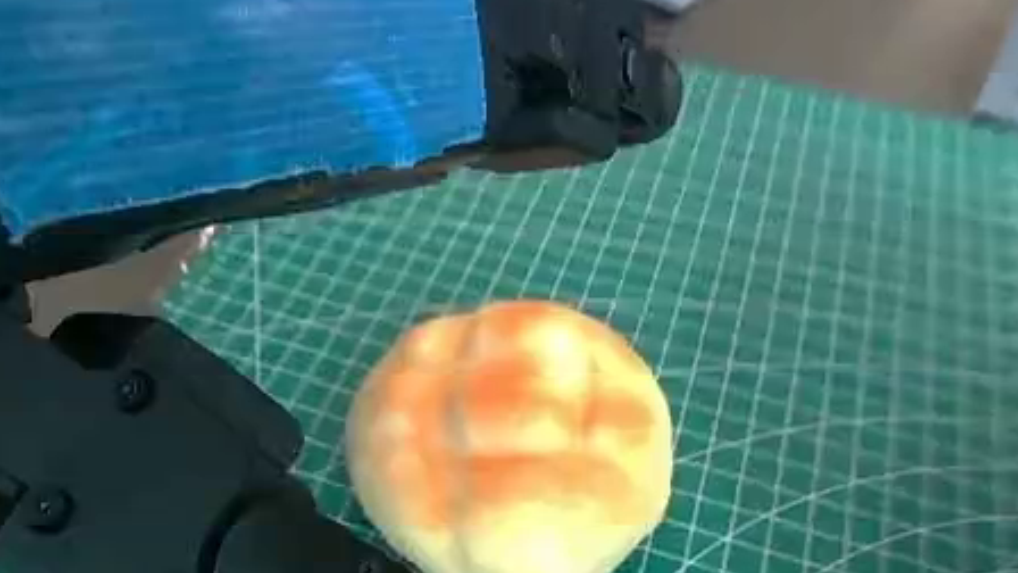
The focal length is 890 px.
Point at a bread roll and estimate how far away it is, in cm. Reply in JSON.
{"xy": [507, 442], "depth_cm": 19.5}
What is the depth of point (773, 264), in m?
0.300
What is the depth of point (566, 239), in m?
0.306
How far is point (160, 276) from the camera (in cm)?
29.0
